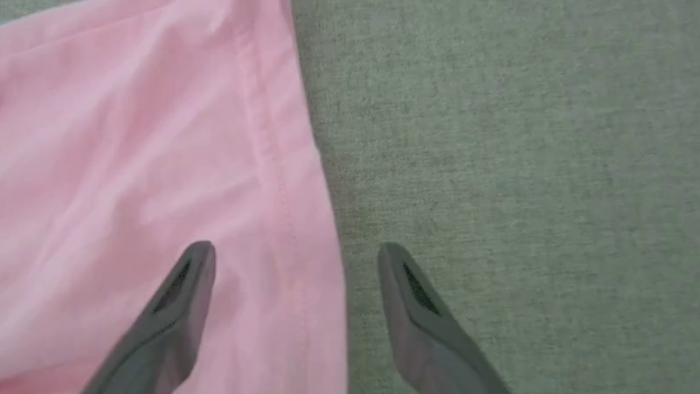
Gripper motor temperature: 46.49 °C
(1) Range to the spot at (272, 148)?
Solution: It's 0.133 m away.
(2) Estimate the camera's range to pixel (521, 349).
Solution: That's 0.125 m.
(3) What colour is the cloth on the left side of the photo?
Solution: The cloth on the left is pink.
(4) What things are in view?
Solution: Pink fabric, a grey-green woven surface, two gripper fingers
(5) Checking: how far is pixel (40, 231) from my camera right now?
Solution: The camera is 0.126 m from pixel (40, 231).
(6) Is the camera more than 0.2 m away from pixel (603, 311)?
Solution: no
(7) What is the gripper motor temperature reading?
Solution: 46.49 °C
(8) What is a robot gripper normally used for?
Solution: Grasping and moving objects
